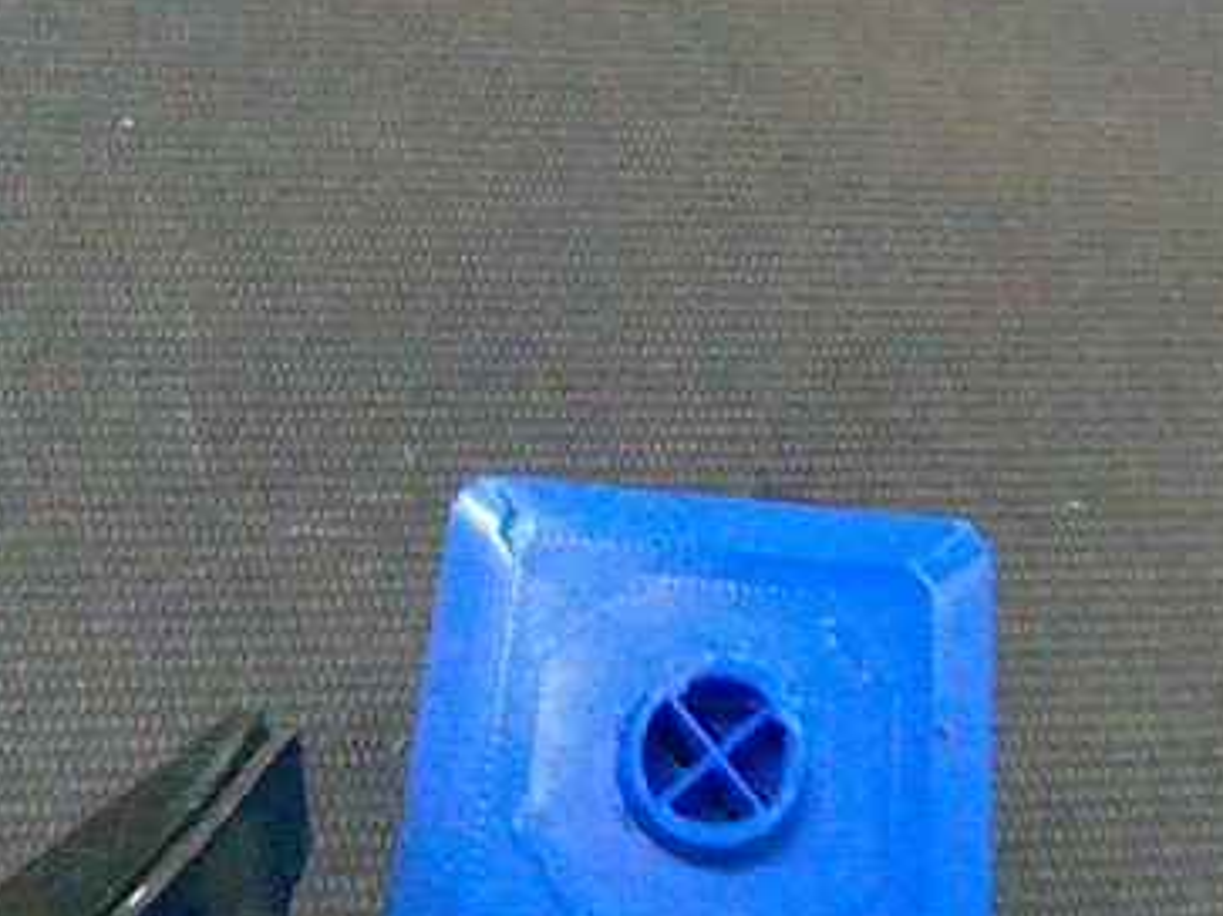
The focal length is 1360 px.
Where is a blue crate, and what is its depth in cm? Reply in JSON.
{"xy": [695, 846], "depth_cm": 9.6}
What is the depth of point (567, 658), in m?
0.103
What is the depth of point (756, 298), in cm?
19.8
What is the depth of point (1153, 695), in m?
0.180
